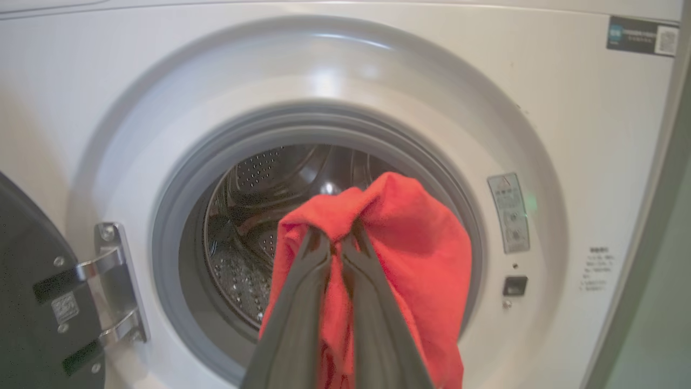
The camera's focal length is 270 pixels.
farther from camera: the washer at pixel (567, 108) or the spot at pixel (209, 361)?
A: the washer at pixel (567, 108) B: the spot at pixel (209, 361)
B
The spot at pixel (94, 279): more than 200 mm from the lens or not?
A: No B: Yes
B
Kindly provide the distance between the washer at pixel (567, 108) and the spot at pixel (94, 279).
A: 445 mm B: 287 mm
A
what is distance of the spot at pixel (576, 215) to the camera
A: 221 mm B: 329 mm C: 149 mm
A
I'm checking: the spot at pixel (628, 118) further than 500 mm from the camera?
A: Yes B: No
B
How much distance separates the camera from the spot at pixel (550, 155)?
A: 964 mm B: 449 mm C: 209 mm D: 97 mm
C
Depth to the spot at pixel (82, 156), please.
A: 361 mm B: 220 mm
B
